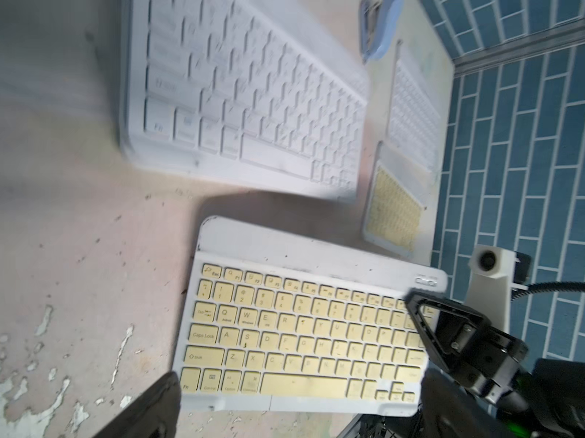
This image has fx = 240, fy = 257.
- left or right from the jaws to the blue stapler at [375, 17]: right
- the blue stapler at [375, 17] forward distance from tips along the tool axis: 32.4 cm
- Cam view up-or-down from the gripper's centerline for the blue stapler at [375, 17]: up
